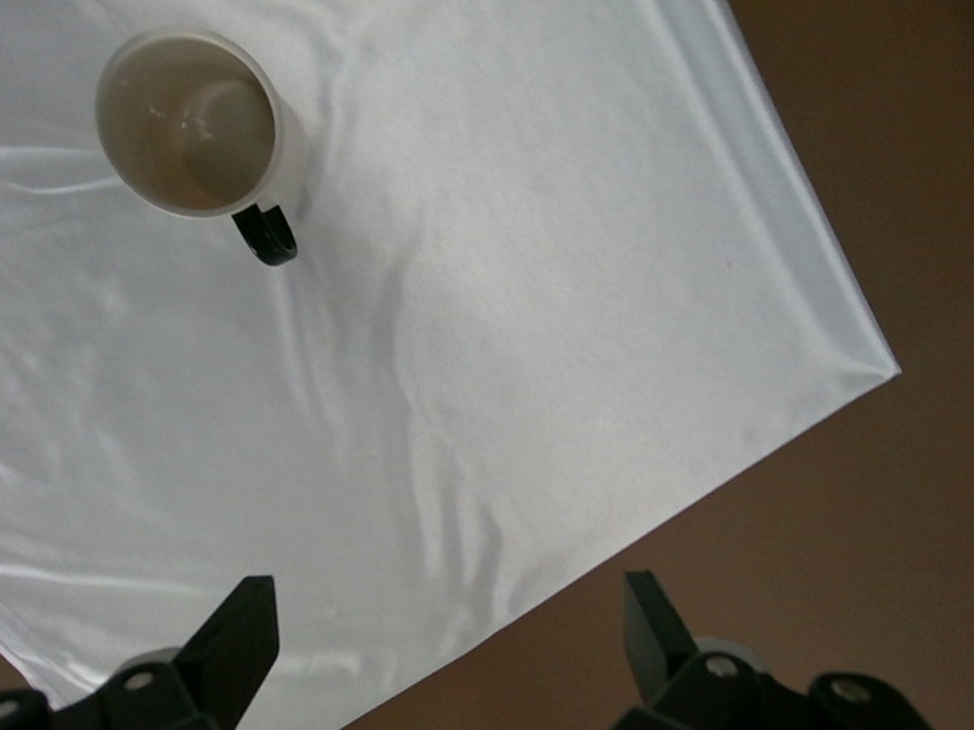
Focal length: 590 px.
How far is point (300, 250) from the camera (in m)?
0.406
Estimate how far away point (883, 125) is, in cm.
42.9
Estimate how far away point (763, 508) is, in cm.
48.4
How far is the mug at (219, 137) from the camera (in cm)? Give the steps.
True span ≈ 12.9 cm
Edges: (102, 76), (301, 181)
Apparent span = √((301 − 102)² + (181 − 76)²) = 225 px
Distance = focal length × true span / apparent span = 590 × 12.9 / 225 = 33.8 cm
